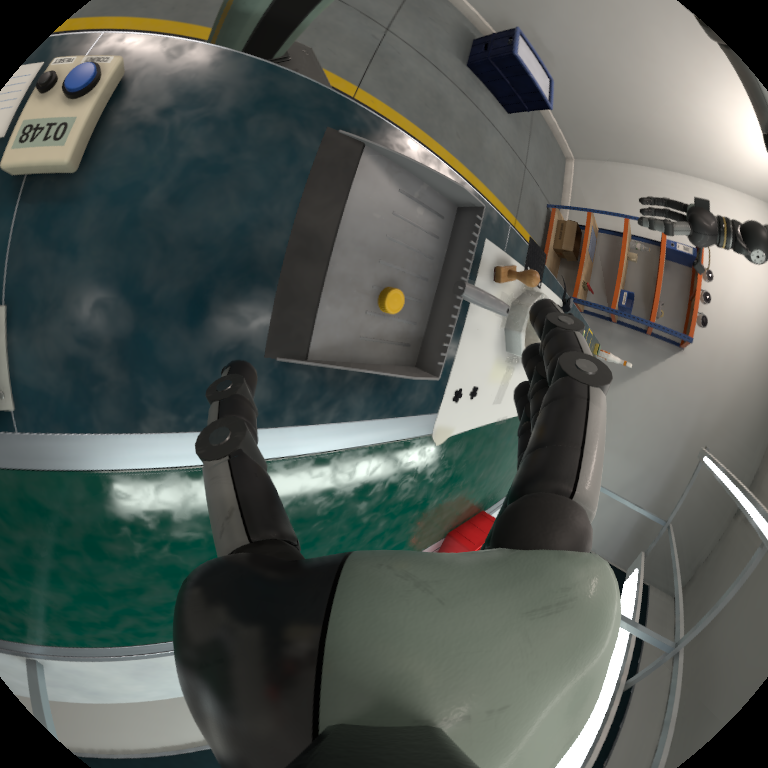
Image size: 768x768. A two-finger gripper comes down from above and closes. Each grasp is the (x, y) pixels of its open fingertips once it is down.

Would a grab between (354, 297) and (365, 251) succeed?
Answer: No

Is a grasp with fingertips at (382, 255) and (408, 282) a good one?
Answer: No

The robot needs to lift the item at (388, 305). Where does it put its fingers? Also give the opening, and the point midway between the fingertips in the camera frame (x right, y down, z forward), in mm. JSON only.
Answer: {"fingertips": [[383, 321], [393, 278]], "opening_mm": 52, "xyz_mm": [5, -98, 328]}

